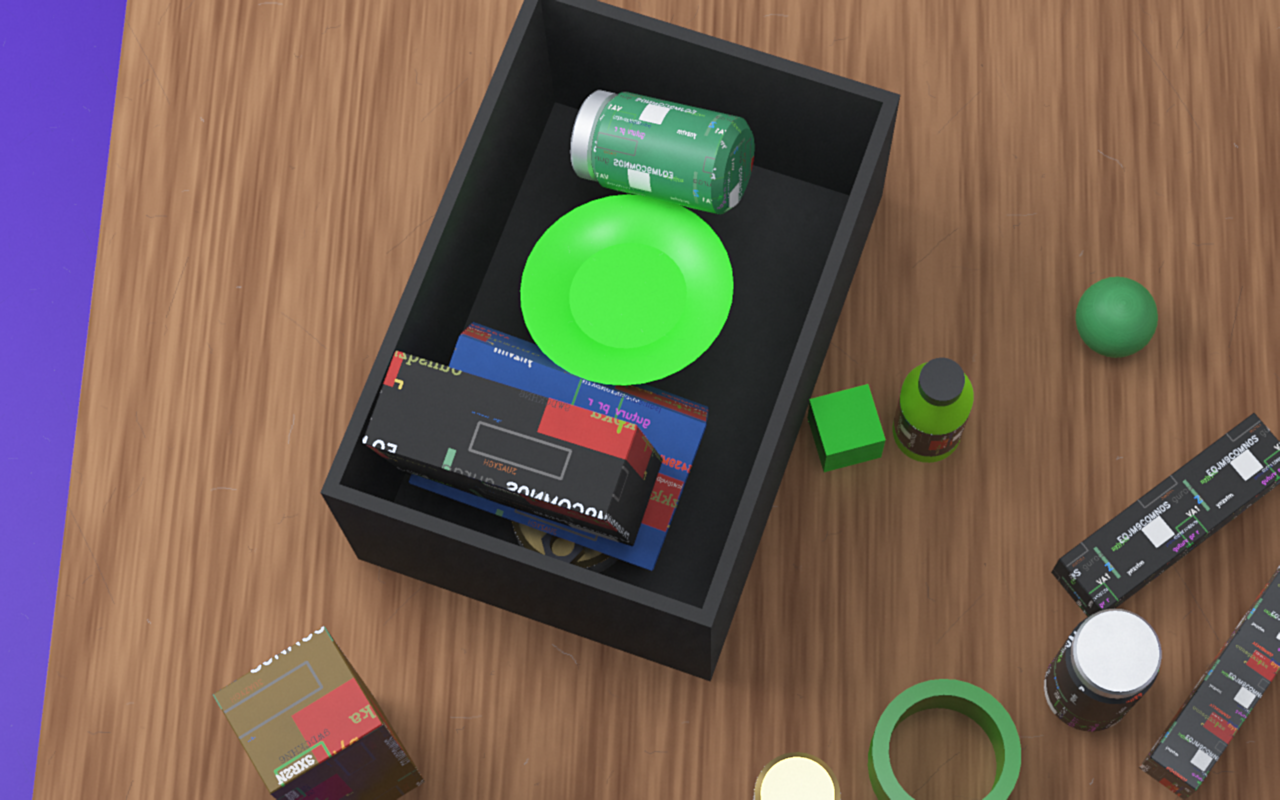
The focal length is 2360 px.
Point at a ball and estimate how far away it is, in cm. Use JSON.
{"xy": [1116, 317], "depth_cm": 162.4}
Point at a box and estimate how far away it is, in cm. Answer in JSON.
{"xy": [1172, 518], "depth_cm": 159.4}
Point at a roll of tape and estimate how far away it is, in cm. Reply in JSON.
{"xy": [959, 702], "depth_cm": 156.8}
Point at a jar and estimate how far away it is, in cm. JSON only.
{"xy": [1102, 669], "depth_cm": 147.8}
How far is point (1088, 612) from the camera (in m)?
1.60
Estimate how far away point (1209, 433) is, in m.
1.65
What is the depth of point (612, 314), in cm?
155.5
